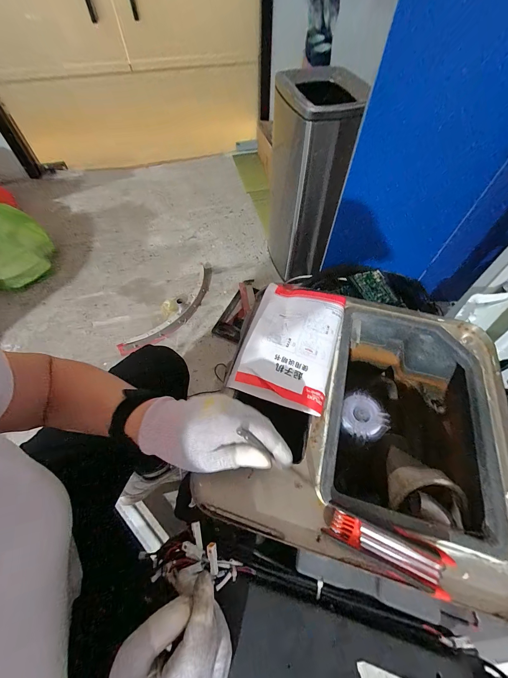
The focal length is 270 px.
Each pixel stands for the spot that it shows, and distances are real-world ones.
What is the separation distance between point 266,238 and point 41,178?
5.283ft

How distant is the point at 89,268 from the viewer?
1342 millimetres

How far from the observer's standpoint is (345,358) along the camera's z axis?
404 millimetres

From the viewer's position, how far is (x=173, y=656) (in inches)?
8.09

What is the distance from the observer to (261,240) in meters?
1.475

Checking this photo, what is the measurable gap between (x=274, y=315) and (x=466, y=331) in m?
0.315

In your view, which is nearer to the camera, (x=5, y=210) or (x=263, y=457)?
(x=263, y=457)

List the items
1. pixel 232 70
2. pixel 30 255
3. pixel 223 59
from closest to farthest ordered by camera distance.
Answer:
pixel 30 255
pixel 223 59
pixel 232 70

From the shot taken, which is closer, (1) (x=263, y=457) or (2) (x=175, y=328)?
(1) (x=263, y=457)

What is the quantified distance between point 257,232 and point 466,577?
146.8cm

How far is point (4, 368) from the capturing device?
0.262 m

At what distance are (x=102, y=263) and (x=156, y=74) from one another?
1083 millimetres

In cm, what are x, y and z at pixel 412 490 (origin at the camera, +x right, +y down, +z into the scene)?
(21.1, 20.2, 36.3)

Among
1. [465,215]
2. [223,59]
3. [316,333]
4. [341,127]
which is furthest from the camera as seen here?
[223,59]

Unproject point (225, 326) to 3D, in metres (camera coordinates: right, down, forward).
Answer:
(-0.121, -0.053, 1.164)

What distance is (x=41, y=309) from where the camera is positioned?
1209mm

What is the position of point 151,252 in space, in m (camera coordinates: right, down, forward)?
(-0.528, -0.446, 1.401)

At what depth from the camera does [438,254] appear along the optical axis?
3.355 ft

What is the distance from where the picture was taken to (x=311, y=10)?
1.279 metres

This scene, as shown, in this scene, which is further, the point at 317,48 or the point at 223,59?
the point at 223,59

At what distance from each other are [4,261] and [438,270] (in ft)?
5.977

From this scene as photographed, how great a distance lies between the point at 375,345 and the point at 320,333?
18.2 centimetres

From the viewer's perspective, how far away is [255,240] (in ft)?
4.808
